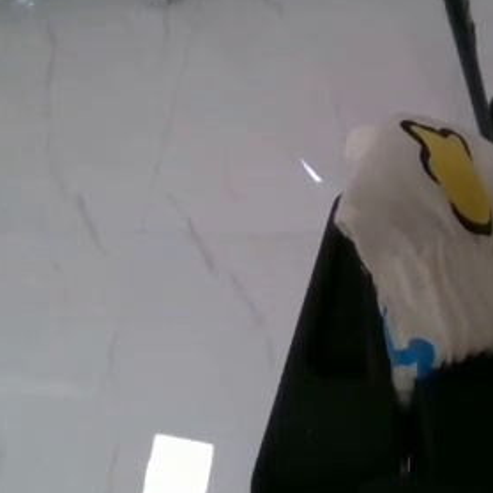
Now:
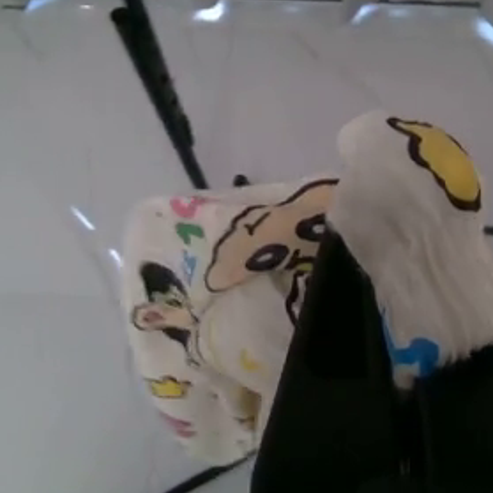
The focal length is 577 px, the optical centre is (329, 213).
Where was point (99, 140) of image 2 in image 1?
[345, 80]
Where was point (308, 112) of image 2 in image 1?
out of view
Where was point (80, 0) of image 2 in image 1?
out of view
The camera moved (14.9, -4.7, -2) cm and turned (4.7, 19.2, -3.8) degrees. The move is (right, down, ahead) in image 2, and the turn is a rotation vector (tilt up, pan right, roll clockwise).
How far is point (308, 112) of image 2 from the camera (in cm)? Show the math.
Match in image 1: out of view, so can't triangulate
Depth ≈ 146.2 cm
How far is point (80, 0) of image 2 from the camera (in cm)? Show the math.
Match in image 1: out of view, so can't triangulate
Depth ≈ 160.9 cm
